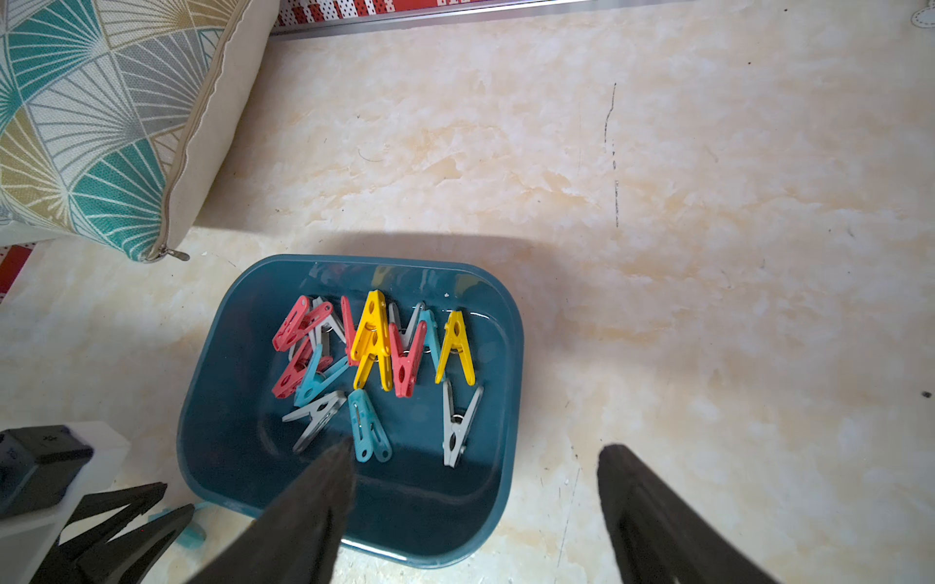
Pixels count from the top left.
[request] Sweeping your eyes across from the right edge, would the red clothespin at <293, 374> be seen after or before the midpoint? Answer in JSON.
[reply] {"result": "after"}
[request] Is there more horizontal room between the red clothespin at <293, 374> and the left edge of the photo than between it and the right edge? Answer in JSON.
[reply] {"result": "no"}
